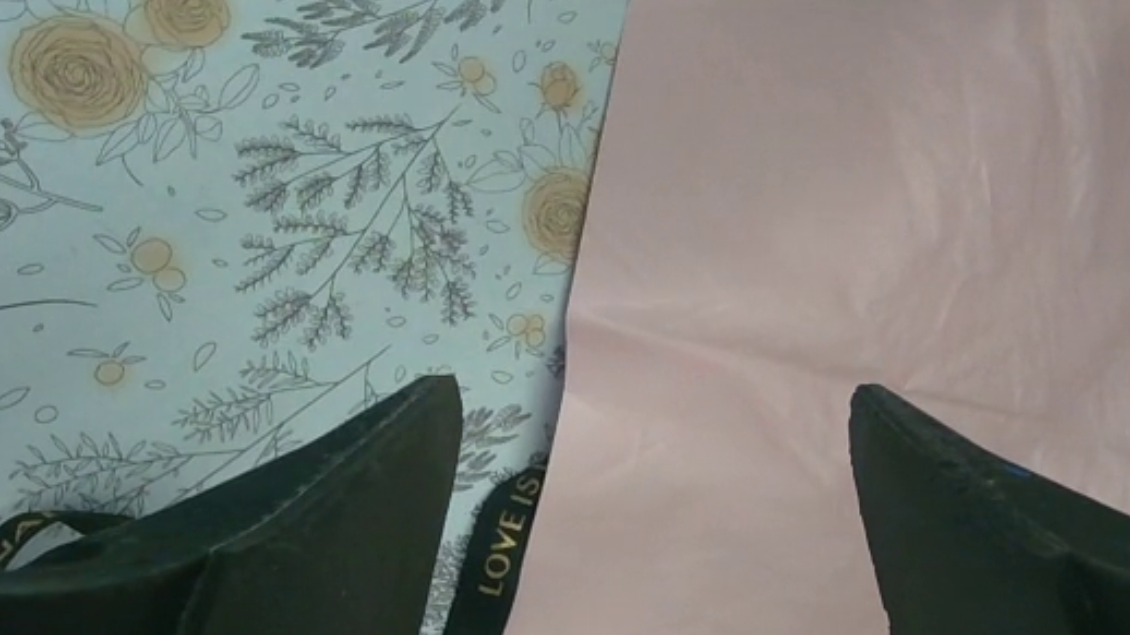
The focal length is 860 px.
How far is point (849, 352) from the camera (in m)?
0.445
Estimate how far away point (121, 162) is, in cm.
29.4
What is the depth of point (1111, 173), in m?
0.544
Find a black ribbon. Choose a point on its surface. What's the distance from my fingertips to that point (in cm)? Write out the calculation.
Where the fingertips would meet: at (651, 399), depth ≈ 14.9 cm
Black ribbon: at (489, 577), depth ≈ 35.3 cm
Ahead = object depth − fingertip depth = 35.3 − 14.9 = 20.4 cm
Right of the fingertips ≈ -6.9 cm
Down from the fingertips ≈ 9.8 cm
Distance = √(ahead² + right² + down²) = √(20.4² + (-6.9)² + 9.8²) = 23.7 cm
